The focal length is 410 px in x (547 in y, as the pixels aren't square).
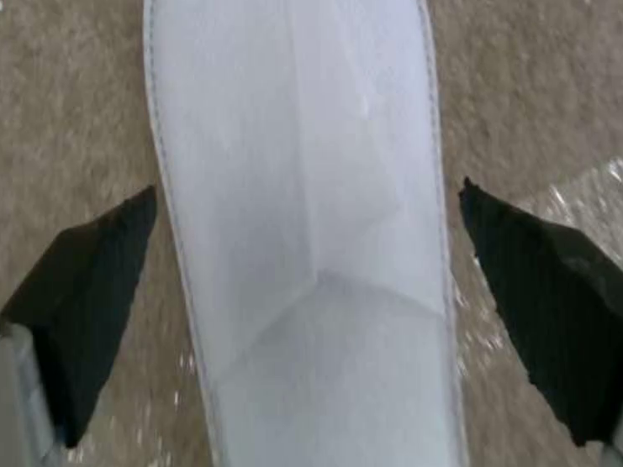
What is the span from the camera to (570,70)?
0.634ft

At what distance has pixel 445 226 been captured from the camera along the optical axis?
17.9cm

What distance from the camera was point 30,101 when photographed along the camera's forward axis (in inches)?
6.88

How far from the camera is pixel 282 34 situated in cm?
16.5

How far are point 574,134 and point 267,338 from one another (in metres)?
0.152

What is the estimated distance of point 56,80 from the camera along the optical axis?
176 mm

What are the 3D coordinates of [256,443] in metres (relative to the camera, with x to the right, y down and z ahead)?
(-0.022, 0.062, 0.162)

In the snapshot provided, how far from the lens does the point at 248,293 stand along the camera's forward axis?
6.48 inches

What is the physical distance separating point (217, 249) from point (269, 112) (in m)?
0.047

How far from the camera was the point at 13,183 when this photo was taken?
17.2 centimetres

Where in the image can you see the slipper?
(301, 182)

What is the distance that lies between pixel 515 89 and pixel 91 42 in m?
0.195

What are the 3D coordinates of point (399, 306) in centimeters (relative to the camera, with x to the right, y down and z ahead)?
(3.5, 2.2, 16.8)

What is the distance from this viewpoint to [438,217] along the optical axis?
17.5 cm
